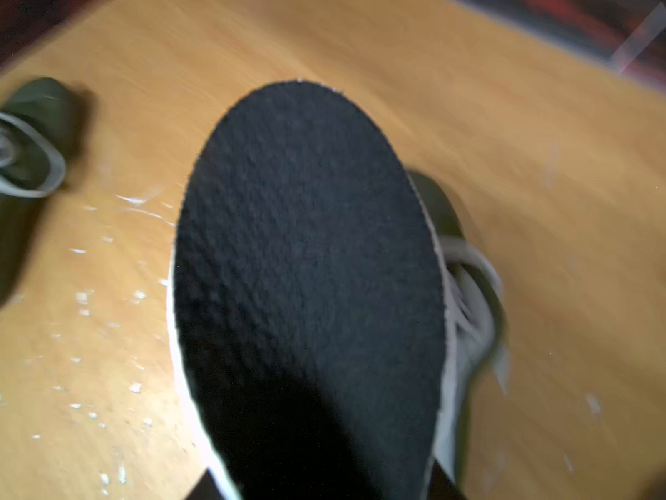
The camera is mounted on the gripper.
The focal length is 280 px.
Prompt: How far from the camera would you say the surface at (46, 191) is? (in m) Tell me briefly.
Response: Looks like 0.269 metres.

Prompt: Estimate the distance from the camera to the surface at (379, 72). (in m) Tell me briefly.
Response: Its depth is about 0.338 metres.

Prompt: So which is further, the surface at (154, 53) or the surface at (627, 471)? Tell me briefly.
Response: The surface at (154, 53) is deeper.

Prompt: Work out how far the surface at (350, 196) is from the camera's viewpoint. (in m) Tell me briefly.
Response: Roughly 0.067 metres.

Prompt: What depth would a depth sensor at the camera report for the surface at (13, 104)? (in m) Tell me briefly.
Response: 0.285 metres from the camera.

Prompt: please estimate depth for the surface at (556, 239)
(in m) Tell me briefly.
Response: Approximately 0.266 metres.

